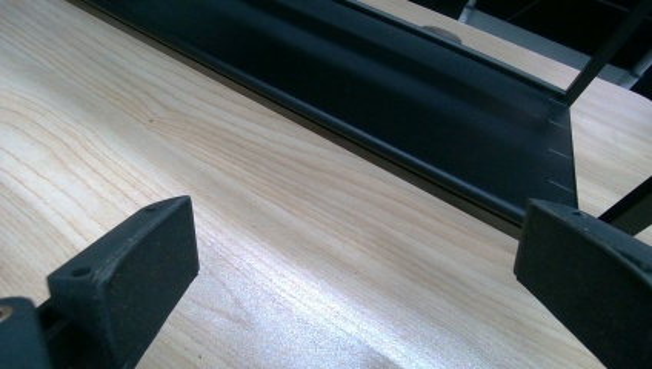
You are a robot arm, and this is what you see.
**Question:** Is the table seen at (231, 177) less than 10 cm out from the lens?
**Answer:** nope

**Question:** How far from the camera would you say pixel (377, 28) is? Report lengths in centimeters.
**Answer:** 40.1 cm

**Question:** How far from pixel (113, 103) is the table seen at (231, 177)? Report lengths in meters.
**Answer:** 0.113 m

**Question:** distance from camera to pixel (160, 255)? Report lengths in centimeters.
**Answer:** 7.4 cm

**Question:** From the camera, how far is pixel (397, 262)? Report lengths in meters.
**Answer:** 0.202 m

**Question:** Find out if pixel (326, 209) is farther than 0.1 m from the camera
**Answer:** yep

